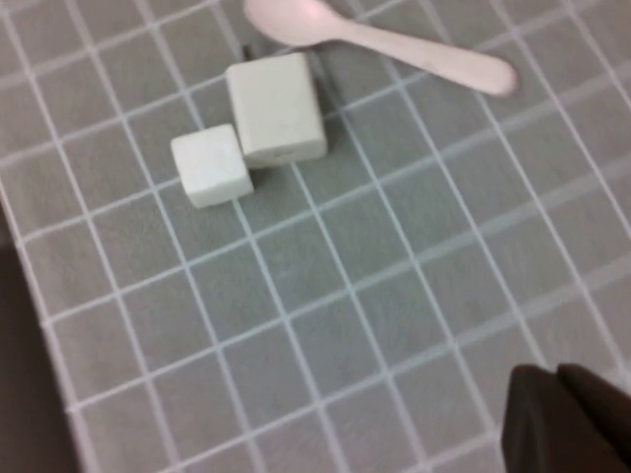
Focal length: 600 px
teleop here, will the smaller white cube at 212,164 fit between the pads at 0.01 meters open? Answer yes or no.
no
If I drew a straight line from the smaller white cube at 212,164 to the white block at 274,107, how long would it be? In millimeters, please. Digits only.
47
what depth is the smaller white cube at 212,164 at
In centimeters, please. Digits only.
32.4
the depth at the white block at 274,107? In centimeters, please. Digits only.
33.1
